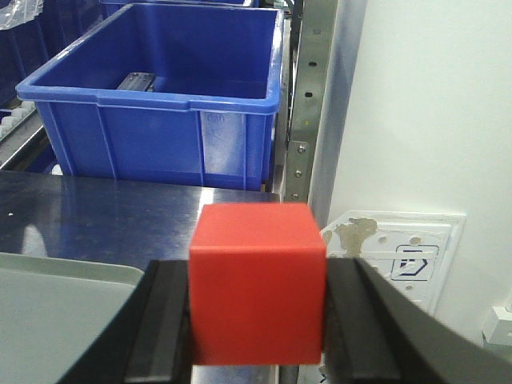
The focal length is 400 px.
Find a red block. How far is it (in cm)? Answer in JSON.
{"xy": [258, 292], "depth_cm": 9.3}
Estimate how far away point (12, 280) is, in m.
0.402
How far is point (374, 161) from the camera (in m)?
0.786
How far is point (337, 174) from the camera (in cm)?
80.7
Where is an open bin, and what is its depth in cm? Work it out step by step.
Pixel: (161, 96)
Endpoints: (24, 79), (280, 100)
Apparent size = √((280 - 24)² + (100 - 79)²) = 257 px
Real size ≈ 34.4 cm
Distance from the camera = focal length · real size / apparent size = 400 · 34.4 / 257 = 53.5 cm
